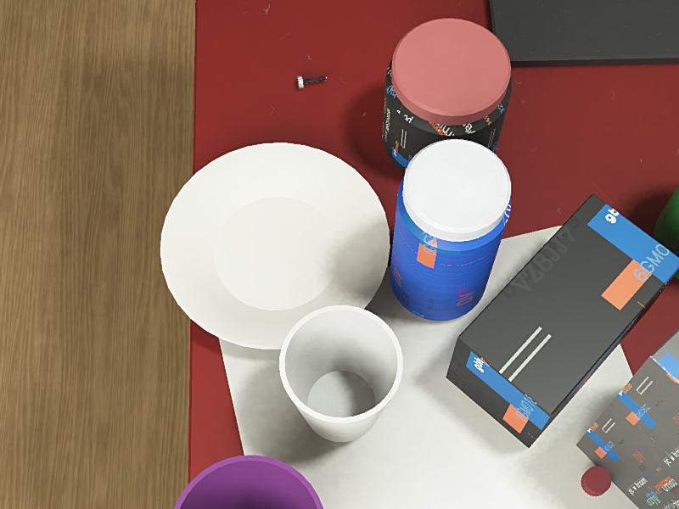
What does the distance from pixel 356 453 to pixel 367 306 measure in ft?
0.33

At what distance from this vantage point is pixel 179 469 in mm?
1379

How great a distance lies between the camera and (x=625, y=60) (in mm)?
758

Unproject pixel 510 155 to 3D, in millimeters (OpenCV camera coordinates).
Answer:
(126, -73, 732)

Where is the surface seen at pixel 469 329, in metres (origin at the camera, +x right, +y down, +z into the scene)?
(0.077, 0.044, 0.589)

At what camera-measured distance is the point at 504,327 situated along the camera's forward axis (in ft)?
1.94

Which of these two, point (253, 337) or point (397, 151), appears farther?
point (397, 151)

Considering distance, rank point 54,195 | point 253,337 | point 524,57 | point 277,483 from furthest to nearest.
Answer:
point 54,195 > point 524,57 > point 253,337 > point 277,483

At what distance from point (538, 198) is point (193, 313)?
0.26 m

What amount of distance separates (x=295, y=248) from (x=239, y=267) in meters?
0.04

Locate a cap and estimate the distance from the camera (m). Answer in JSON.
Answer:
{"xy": [596, 481], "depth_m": 0.617}

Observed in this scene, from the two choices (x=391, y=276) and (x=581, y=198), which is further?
(x=581, y=198)

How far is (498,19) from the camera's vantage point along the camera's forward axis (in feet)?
2.53

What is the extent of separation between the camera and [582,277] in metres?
0.60

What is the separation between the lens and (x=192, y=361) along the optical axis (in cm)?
66.5

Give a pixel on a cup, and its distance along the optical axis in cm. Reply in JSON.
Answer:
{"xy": [341, 370], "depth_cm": 65.6}

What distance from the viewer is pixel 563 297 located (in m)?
0.60

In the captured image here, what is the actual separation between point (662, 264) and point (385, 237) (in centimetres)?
18.1

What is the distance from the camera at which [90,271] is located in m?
1.51
